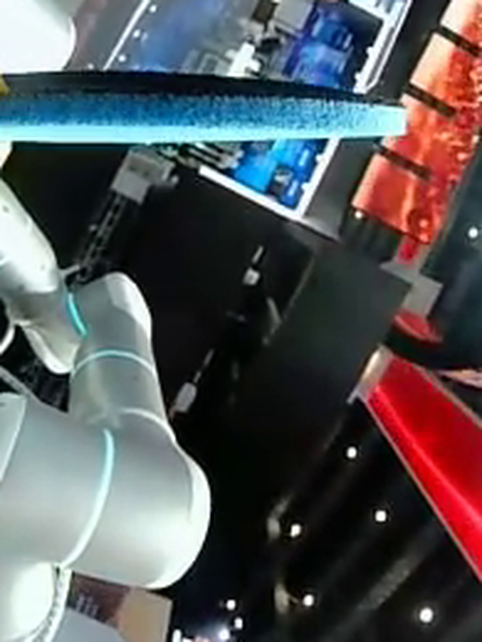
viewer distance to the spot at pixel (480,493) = 12.8 ft
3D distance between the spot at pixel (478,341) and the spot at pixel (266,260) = 13.2 ft
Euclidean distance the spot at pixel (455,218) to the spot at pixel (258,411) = 17.4 ft
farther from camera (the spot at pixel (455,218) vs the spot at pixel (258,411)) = the spot at pixel (455,218)
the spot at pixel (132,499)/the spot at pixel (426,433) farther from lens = the spot at pixel (426,433)
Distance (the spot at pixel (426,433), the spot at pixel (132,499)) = 16.8 ft
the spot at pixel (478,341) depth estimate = 18.7 ft
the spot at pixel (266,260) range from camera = 9.0 ft
